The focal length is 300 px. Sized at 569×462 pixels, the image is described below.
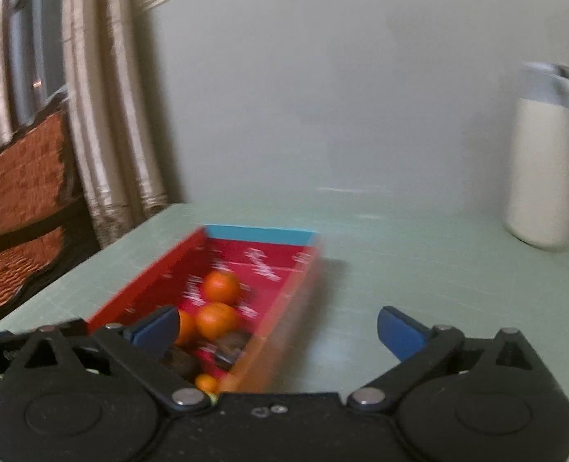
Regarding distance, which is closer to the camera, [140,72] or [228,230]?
[228,230]

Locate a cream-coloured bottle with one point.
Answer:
[542, 163]

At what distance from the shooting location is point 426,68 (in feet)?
1.358

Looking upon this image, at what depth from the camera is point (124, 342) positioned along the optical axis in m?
0.076

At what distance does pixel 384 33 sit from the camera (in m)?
0.416

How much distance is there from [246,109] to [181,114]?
7.25 inches

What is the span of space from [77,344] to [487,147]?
56.2 centimetres

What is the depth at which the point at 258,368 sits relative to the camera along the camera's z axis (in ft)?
0.645

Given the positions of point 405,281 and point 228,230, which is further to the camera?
point 228,230

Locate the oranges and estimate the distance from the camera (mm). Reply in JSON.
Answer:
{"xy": [221, 286], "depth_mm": 313}

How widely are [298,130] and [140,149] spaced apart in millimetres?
386

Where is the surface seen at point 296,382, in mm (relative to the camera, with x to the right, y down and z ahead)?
(11, 124, 229)

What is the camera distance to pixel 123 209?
2.250 ft

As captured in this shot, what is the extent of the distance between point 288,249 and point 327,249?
0.080 m

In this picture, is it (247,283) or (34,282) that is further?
(34,282)

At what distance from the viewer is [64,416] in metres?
0.039

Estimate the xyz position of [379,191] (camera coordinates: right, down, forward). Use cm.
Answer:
(17.4, -7.2, 54.3)

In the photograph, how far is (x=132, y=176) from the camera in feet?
2.285

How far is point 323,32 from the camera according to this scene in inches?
18.08
